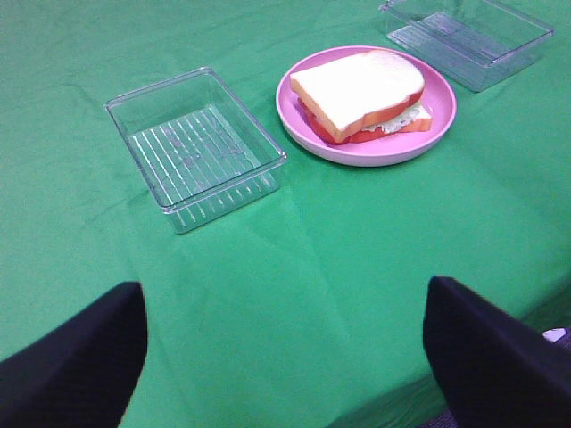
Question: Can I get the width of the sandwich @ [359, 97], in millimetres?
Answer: 140 millimetres

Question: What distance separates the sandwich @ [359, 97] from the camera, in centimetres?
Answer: 49.9 centimetres or so.

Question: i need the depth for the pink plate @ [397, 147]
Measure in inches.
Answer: It's about 19.8 inches away.

